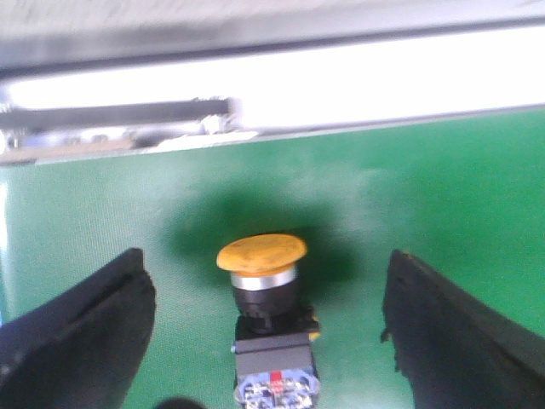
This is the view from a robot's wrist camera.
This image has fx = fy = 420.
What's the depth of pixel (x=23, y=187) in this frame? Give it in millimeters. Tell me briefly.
Seen from the camera, pixel (x=23, y=187) lies at a depth of 197 millimeters.
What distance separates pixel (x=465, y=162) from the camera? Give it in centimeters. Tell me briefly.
Seen from the camera, pixel (x=465, y=162) lies at a depth of 20.0 centimeters.
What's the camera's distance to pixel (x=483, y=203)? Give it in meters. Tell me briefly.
Pixel (x=483, y=203) lies at roughly 0.201 meters from the camera.
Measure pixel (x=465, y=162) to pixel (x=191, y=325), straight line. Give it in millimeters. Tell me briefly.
Going straight from pixel (x=465, y=162) to pixel (x=191, y=325) covers 154 millimeters.
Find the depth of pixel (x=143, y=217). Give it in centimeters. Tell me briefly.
The depth of pixel (x=143, y=217) is 19.9 centimeters.
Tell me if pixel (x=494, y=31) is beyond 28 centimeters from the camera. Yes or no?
No
